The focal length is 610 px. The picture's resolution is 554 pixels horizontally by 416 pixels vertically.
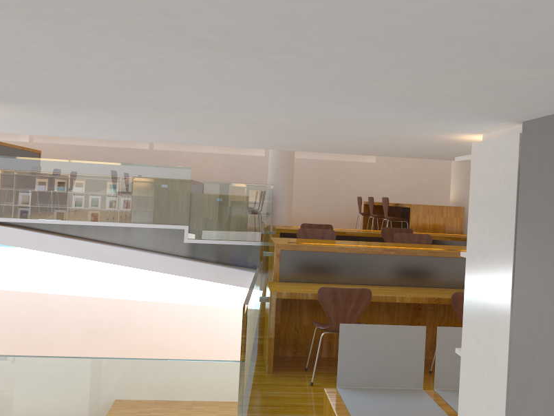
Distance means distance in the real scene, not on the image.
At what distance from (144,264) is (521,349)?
678 centimetres

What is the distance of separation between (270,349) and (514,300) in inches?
121

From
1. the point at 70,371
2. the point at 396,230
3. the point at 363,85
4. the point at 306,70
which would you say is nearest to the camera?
the point at 306,70

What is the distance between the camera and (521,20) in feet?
2.48

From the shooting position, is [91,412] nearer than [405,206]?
Yes

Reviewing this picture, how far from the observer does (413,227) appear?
328 inches

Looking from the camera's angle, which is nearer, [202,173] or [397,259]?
[397,259]

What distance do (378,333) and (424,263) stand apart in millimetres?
2112

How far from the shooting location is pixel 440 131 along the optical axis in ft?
6.49

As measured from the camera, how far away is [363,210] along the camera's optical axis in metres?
11.5

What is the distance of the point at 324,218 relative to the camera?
11939mm

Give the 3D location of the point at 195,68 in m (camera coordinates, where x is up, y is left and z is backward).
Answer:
(0.27, 0.16, -1.19)

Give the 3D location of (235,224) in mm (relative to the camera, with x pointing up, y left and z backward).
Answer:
(-222, 545, -8127)

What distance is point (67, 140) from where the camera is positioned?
38.7 feet

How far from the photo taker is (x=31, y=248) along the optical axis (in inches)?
304

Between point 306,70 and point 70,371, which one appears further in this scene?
point 70,371

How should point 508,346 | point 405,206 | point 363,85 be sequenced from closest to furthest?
point 363,85
point 508,346
point 405,206

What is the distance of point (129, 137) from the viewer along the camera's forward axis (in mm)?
2895

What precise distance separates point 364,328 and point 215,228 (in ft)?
16.8

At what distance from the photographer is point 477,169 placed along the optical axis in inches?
76.8

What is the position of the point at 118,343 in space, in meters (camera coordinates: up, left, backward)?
(-2.56, 2.99, -11.74)

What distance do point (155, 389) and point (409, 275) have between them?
9.03 feet

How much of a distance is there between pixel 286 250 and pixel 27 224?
4.39 m
